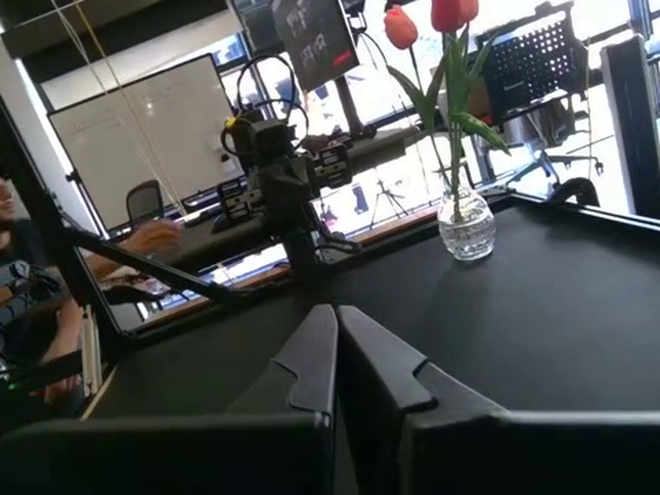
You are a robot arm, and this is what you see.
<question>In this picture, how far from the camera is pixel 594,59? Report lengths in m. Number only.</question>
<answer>2.35</answer>
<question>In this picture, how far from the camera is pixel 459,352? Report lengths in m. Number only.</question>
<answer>0.44</answer>
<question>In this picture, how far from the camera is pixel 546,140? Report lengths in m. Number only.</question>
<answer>3.35</answer>
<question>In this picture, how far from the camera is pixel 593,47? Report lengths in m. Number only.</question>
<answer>2.36</answer>
